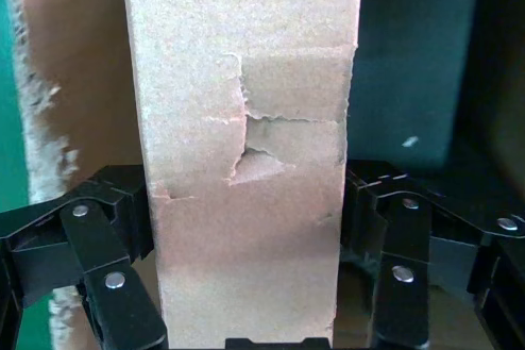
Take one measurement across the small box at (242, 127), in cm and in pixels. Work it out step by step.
True size: about 5.5 cm
Opposite edges: (141, 138), (346, 117)
Size in the image = sqrt((346 - 141)^2 + (138 - 117)^2) = 206 px
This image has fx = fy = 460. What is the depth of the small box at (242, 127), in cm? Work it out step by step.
Depth = focal length * true size / size in the image = 460 * 5.5 / 206 = 12.3 cm
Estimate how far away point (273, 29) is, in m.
0.12
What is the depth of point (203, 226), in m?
0.14
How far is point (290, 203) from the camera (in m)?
0.13
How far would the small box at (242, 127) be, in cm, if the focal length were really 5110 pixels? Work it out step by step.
Depth = focal length * true size / size in the image = 5110 * 5.5 / 206 = 136.4 cm
